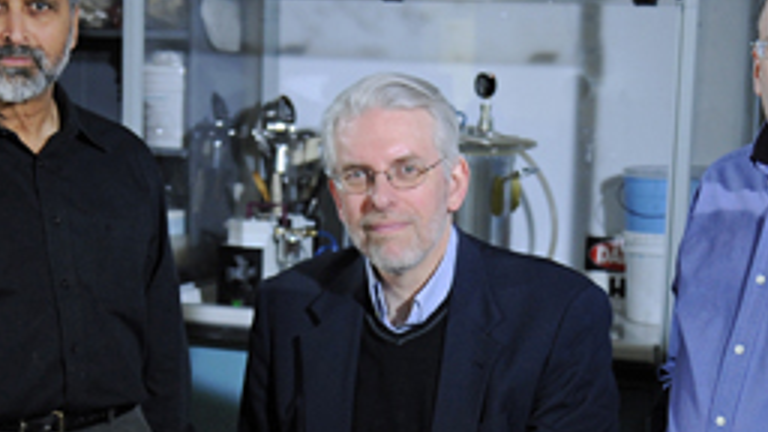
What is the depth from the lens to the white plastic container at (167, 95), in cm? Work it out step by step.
Opposite edges: (164, 50), (164, 151)
True size across the view: about 28.4 cm
Size in the image = 151 - 50 = 101 px
Focal length: about 1400 px
Distance = focal length * true size / size in the image = 1400 * 28.4 / 101 = 393.7 cm
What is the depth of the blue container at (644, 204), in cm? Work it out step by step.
Opposite edges: (644, 166), (644, 234)
True size across the view: about 17.4 cm
Size in the image = 234 - 166 = 68 px
Distance = focal length * true size / size in the image = 1400 * 17.4 / 68 = 358.2 cm
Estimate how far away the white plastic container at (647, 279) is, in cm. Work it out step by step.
Opposite edges: (645, 233), (645, 325)
True size across the view: about 23.3 cm
Size in the image = 325 - 233 = 92 px
Distance = focal length * true size / size in the image = 1400 * 23.3 / 92 = 354.6 cm
